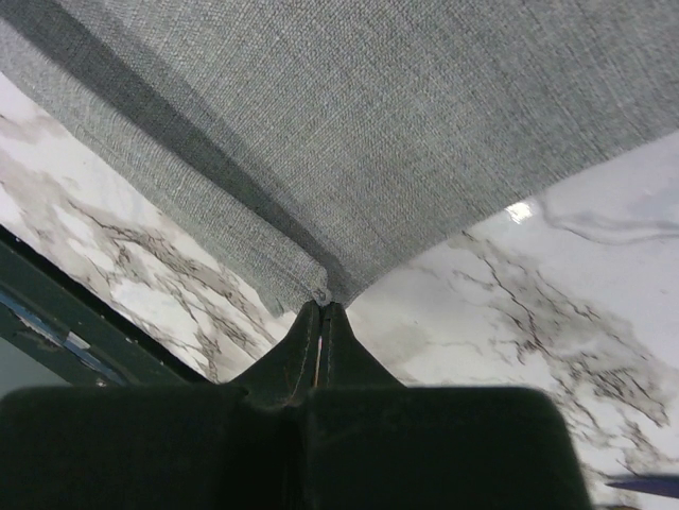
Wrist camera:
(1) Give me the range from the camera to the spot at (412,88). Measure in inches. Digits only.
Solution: 4.6
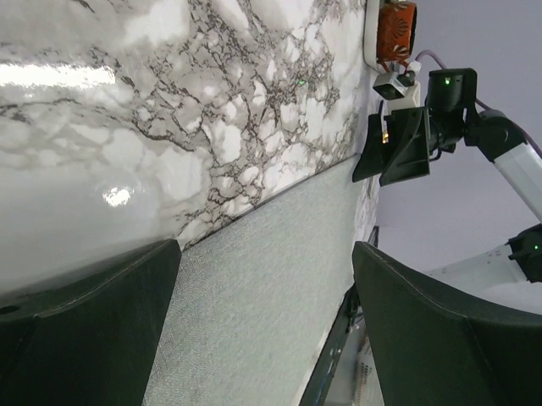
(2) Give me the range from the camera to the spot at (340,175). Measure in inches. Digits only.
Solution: 17.9
